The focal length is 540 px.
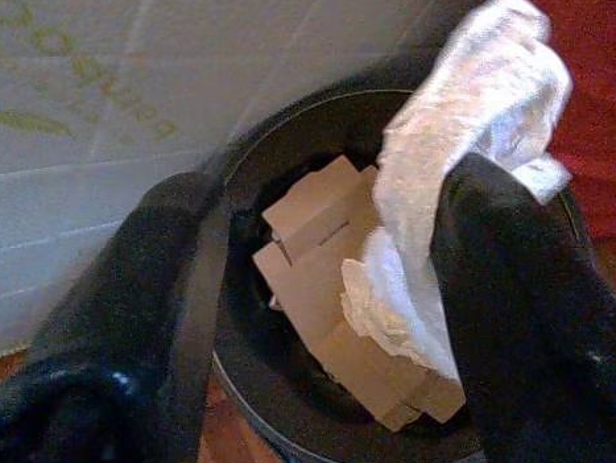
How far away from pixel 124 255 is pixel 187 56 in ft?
0.768

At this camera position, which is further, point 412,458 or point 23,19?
point 412,458

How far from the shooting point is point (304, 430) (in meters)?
0.417

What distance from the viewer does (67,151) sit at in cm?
30.4

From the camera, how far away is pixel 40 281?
46.1 cm

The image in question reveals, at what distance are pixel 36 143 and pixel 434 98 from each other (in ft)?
0.815

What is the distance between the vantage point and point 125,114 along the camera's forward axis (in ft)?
0.981

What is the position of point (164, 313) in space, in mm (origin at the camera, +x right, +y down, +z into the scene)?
(-17, 10, 62)

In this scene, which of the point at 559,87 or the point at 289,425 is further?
the point at 289,425

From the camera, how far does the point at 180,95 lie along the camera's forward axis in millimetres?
307

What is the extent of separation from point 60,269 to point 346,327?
25.7 cm

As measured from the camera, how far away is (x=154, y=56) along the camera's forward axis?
0.265 m

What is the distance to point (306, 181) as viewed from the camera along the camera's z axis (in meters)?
0.466

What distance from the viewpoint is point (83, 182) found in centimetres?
34.3

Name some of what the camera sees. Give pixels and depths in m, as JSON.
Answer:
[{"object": "crumpled white paper", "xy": [462, 135], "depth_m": 0.095}]

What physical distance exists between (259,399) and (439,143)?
36.6cm

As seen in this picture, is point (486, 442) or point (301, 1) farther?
point (301, 1)

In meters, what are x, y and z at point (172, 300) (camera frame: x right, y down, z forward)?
(-0.016, 0.008, 0.064)
